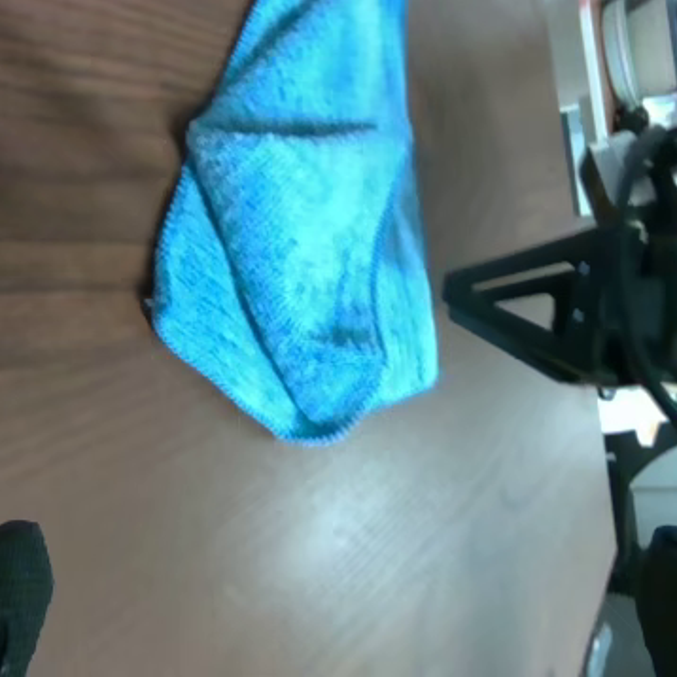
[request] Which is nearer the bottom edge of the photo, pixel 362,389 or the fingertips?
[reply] The fingertips are nearer the bottom of the photo than pixel 362,389.
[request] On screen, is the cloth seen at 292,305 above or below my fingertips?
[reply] In the shot, the cloth seen at 292,305 is above the fingertips.
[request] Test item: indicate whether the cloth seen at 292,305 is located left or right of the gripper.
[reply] Left!
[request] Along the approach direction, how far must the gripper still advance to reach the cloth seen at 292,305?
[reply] 13.9 cm or so.
